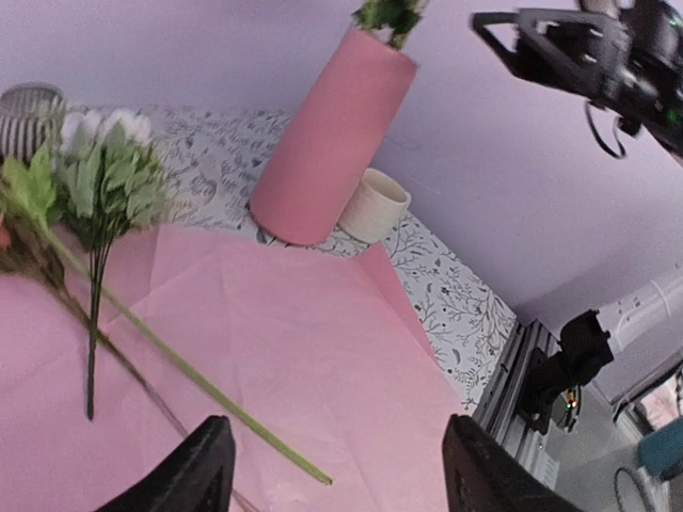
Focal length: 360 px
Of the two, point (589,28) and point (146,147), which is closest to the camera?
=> point (589,28)
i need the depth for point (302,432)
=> 11.4 inches
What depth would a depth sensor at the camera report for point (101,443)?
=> 7.8 inches
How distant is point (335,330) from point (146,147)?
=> 11.0 inches
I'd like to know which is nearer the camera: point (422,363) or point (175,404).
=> point (175,404)
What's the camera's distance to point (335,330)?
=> 15.9 inches
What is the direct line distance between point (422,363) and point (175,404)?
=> 11.6 inches
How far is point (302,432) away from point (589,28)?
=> 15.7 inches
